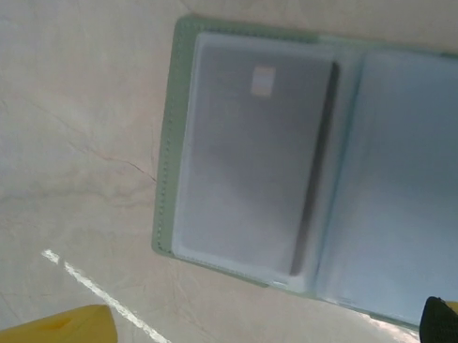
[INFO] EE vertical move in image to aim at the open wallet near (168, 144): Up
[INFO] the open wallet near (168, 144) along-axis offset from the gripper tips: 88 mm
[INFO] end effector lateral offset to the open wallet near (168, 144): Left 45 mm
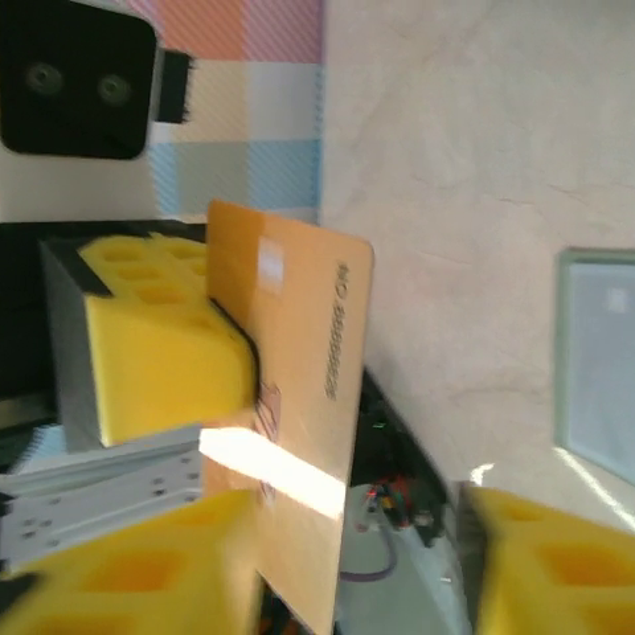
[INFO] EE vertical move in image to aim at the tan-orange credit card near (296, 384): Up
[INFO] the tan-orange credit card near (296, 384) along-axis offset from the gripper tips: 19 mm
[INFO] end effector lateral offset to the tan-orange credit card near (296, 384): Left 12 mm
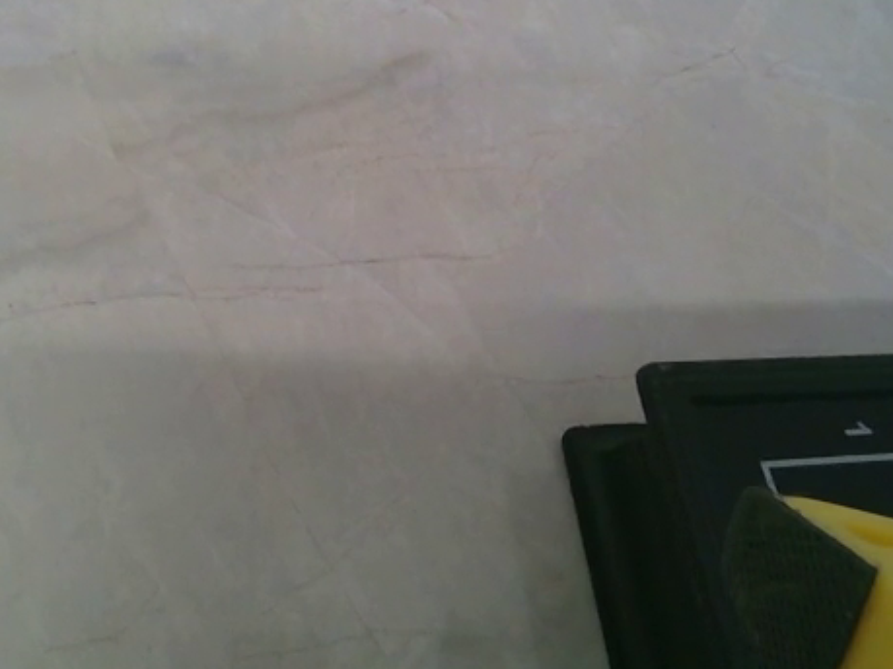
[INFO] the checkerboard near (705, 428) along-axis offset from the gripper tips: 49 mm
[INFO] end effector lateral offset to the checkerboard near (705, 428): Right 67 mm
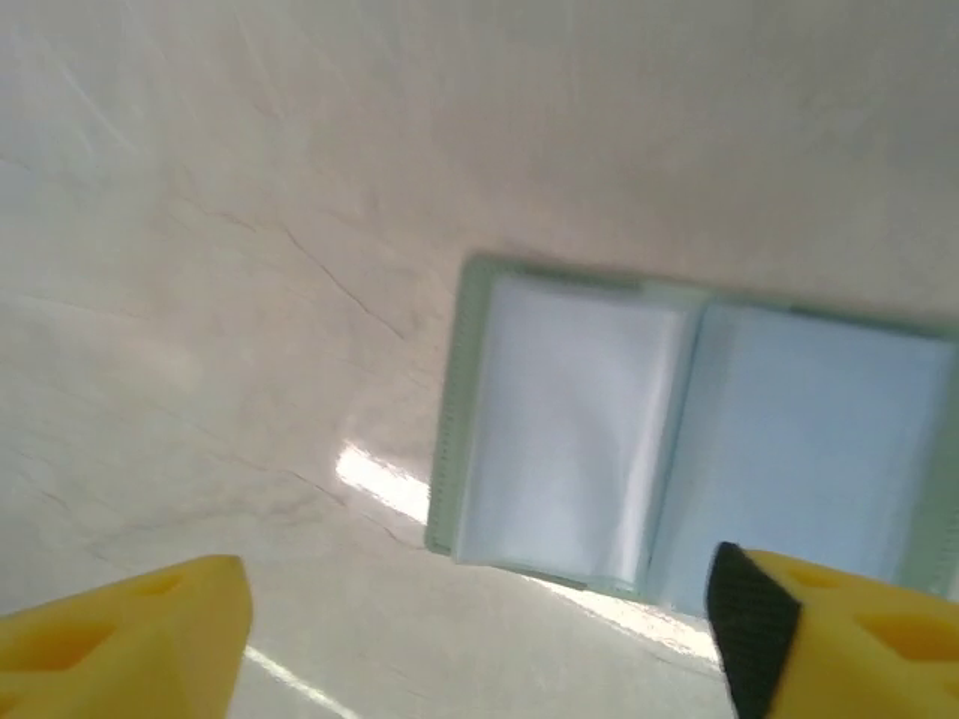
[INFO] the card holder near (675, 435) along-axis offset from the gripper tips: 92 mm
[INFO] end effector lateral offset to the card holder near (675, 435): Right 63 mm
